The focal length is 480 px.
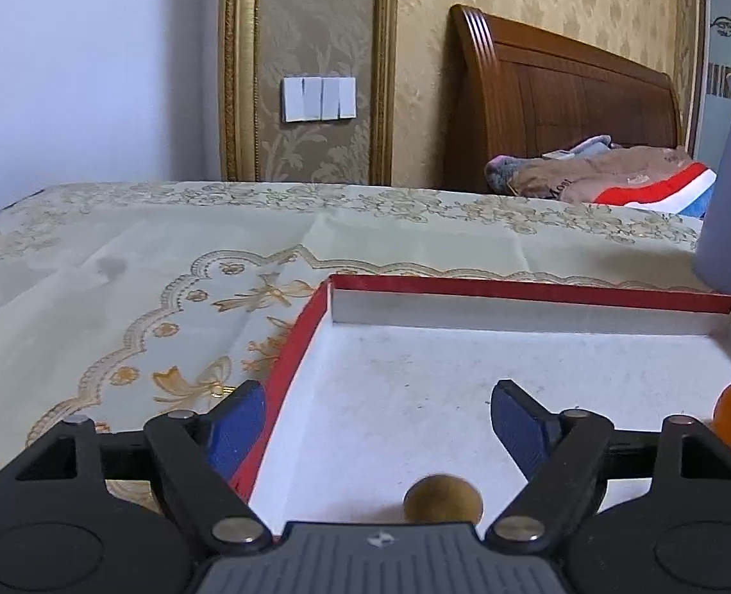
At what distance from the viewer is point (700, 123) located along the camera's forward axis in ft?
9.214

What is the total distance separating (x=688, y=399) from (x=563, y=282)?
0.169 metres

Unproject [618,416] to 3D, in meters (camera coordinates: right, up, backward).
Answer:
(0.140, -0.068, -0.236)

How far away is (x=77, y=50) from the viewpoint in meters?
0.674

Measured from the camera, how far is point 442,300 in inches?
12.19

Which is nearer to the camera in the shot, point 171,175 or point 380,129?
point 171,175

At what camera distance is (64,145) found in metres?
0.729

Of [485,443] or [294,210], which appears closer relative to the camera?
[485,443]

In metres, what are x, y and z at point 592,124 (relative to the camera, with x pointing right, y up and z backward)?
(0.814, 0.615, -1.509)

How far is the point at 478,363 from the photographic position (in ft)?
0.931

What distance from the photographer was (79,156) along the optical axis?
75.9 centimetres

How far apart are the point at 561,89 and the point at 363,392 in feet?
4.799

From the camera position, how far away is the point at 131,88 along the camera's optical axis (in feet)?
2.546

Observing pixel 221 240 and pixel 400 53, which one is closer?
pixel 221 240

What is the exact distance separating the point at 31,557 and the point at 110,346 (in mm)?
270

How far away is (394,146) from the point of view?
3.797 feet

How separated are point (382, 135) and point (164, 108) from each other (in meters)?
0.498

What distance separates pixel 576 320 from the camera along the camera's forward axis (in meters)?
0.308

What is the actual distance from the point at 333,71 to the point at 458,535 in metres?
1.016

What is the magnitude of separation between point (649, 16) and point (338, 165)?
6.654 ft

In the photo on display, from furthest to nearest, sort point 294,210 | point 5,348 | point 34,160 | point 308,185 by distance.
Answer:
point 34,160, point 308,185, point 294,210, point 5,348

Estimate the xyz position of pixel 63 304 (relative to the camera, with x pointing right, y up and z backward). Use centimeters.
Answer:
(-24.1, -0.9, -32.8)

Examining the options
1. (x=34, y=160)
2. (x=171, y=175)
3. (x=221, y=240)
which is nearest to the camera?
(x=221, y=240)
